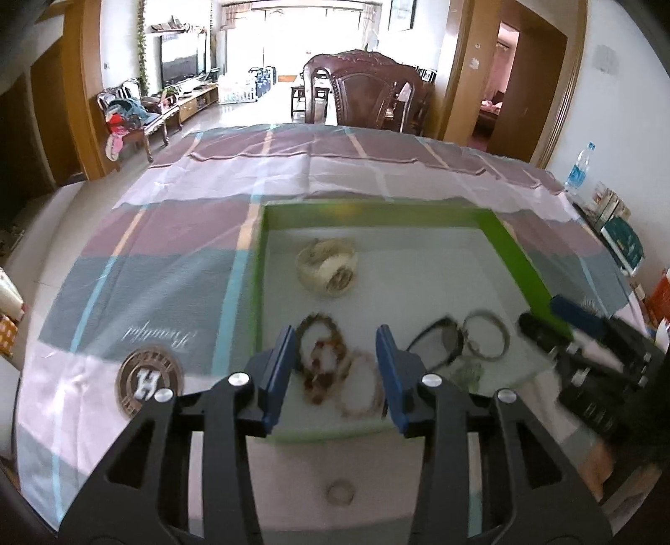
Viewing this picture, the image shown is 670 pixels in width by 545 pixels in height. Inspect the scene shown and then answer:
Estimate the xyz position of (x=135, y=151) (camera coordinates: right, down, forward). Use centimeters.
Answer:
(-248.0, -142.1, 223.1)

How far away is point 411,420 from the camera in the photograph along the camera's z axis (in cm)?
6.3

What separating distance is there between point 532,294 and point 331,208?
0.780 ft

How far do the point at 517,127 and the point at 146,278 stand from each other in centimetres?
344.1

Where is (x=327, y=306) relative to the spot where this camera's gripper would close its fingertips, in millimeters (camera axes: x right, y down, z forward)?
(-8, 5, 122)

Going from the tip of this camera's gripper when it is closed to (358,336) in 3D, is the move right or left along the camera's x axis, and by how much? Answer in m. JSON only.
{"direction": "right", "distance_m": 0.021}

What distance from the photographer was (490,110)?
3595mm

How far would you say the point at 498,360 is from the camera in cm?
21.9

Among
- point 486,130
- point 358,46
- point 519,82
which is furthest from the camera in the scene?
point 358,46

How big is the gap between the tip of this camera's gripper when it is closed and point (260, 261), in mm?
102

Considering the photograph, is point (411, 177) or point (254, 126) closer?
point (411, 177)

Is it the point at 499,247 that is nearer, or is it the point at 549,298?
the point at 549,298

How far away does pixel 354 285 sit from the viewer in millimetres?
273

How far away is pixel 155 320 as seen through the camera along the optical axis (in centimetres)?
21.8

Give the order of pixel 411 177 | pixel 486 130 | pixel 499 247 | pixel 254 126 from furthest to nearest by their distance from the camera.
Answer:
pixel 486 130 → pixel 254 126 → pixel 411 177 → pixel 499 247

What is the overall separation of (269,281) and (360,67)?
89.3cm

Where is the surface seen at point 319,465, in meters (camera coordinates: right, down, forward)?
(-0.012, 0.153, 0.154)

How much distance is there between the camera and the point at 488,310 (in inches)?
10.32

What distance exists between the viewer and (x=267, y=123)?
23.92 inches

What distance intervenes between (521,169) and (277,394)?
914mm

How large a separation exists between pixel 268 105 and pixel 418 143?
3906mm

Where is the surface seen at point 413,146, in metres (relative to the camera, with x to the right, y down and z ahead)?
(0.198, -0.304, 0.587)

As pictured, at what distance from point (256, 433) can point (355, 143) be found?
1.957 feet

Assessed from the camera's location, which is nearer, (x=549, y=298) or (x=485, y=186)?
(x=549, y=298)

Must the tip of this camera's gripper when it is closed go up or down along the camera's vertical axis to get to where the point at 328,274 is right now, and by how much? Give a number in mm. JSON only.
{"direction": "up", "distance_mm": 27}

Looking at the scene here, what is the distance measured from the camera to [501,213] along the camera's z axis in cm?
42.1

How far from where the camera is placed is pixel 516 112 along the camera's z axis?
2076 millimetres
